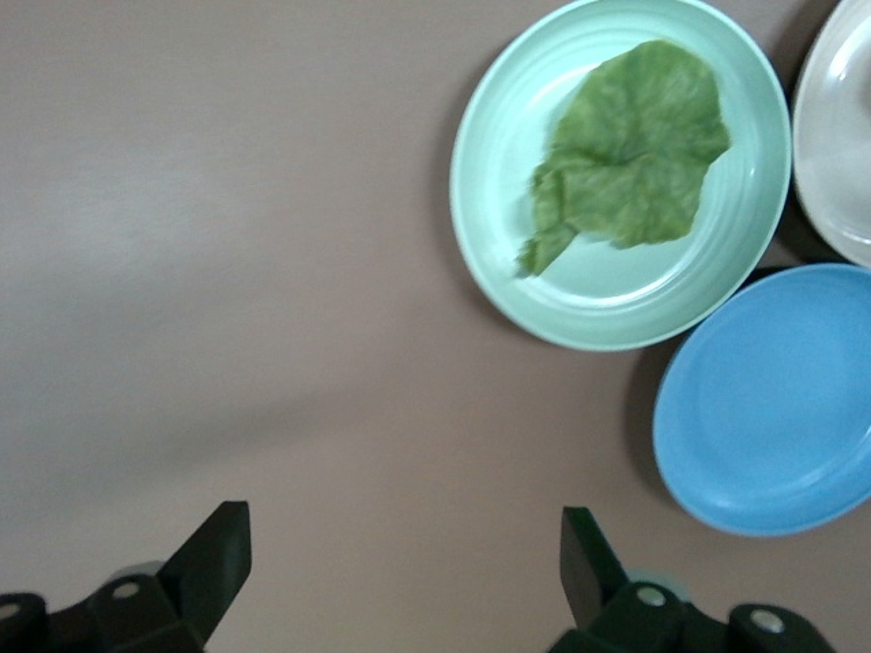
Operator: Find: distance between gripper tips and the blue plate seen at (764, 415).
Robot: approx. 32.5 cm
Operator: Is the leaf seen at (640, 136) located on the left relative to the gripper in this image?
Robot: no
Operator: How far must I push the gripper forward so the fingertips line up with the leaf seen at (640, 136)?
Robot: approx. 15.6 cm
